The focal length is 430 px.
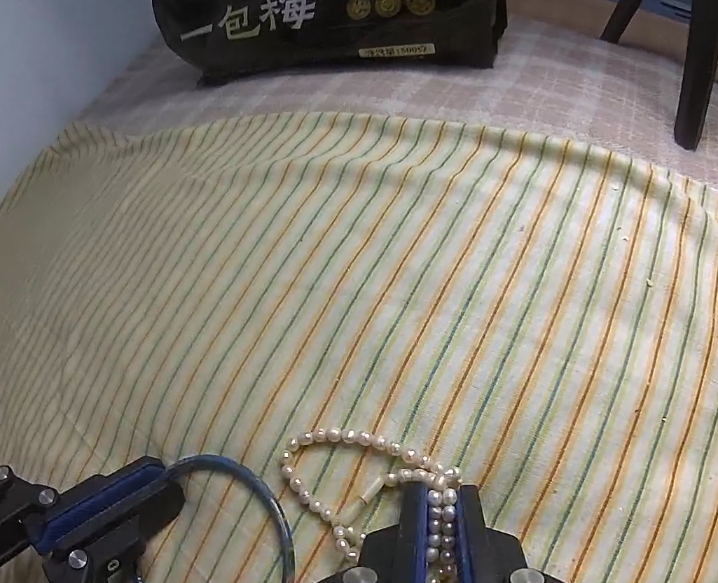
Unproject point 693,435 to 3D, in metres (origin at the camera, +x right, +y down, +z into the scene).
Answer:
(0.102, 0.040, 0.098)

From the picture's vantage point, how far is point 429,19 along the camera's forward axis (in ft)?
0.703

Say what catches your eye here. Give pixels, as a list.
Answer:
- tangled pearl strand (349, 437)

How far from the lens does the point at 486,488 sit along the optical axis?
0.107 meters

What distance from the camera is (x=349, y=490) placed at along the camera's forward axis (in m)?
0.117

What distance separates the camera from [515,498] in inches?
4.09

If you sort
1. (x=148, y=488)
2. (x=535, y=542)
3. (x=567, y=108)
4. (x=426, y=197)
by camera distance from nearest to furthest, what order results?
(x=535, y=542)
(x=148, y=488)
(x=426, y=197)
(x=567, y=108)

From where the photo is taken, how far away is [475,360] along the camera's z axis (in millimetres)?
129

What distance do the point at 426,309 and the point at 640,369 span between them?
0.074 m

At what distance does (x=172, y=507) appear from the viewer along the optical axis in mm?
127

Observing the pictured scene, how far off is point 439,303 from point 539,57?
0.199m

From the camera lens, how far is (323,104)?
23.4 cm

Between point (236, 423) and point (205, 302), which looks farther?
point (205, 302)

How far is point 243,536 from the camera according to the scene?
118 millimetres

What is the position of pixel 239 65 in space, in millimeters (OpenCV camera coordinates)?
(-93, -169, 279)

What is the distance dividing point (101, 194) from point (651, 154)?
0.319m

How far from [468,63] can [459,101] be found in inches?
1.84
